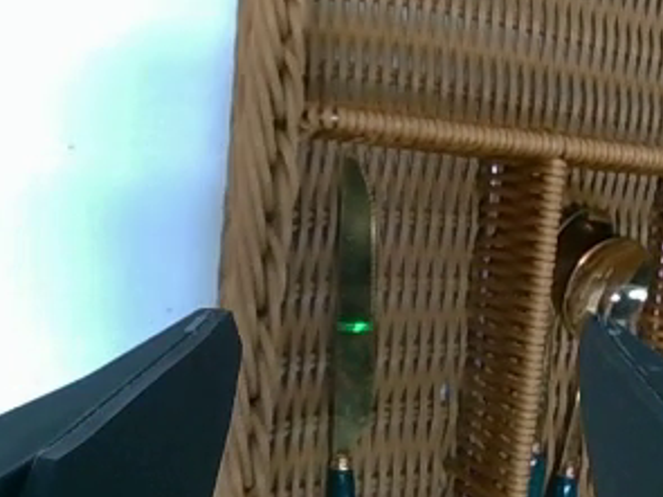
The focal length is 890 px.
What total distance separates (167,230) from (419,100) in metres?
0.102

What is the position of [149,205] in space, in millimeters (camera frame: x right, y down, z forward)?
(-60, -14, 306)

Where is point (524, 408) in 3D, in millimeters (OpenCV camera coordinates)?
(66, 54, 297)

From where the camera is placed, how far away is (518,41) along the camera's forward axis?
336mm

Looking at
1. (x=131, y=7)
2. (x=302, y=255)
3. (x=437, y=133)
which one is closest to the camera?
(x=437, y=133)

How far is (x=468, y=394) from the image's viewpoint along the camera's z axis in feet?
1.119

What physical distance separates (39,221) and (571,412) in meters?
0.218

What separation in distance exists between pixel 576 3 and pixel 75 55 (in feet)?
0.620

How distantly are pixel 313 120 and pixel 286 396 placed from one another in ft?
0.360

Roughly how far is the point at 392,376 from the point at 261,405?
81 millimetres

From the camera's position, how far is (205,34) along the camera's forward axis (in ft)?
1.001

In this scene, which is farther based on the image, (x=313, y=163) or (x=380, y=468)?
(x=380, y=468)

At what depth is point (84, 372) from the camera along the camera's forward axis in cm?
30.6

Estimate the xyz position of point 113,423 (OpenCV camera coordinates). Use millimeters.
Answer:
(-23, 19, 100)

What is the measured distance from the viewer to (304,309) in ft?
1.052

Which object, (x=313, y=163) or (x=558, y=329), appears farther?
(x=558, y=329)

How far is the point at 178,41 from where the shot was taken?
11.91 inches

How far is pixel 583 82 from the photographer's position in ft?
1.140

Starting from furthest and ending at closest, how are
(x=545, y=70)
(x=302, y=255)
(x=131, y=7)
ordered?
(x=545, y=70) > (x=302, y=255) > (x=131, y=7)

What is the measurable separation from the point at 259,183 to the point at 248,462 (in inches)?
3.24

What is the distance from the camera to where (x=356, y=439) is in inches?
12.94

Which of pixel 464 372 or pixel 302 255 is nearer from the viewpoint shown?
pixel 302 255

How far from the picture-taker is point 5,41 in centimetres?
28.6
